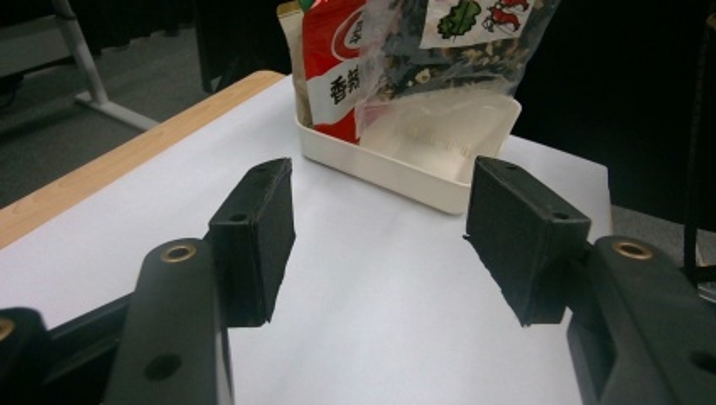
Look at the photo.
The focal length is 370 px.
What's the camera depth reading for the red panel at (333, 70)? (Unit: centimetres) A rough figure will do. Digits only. 36
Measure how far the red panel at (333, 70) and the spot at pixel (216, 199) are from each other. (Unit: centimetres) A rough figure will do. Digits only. 18
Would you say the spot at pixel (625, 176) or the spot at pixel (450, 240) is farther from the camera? spot at pixel (625, 176)
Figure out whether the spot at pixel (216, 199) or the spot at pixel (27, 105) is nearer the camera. spot at pixel (216, 199)
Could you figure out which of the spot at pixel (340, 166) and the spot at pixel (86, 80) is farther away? spot at pixel (86, 80)
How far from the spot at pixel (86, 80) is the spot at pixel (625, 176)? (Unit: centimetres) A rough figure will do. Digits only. 209
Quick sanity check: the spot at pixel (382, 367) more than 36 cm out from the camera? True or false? false
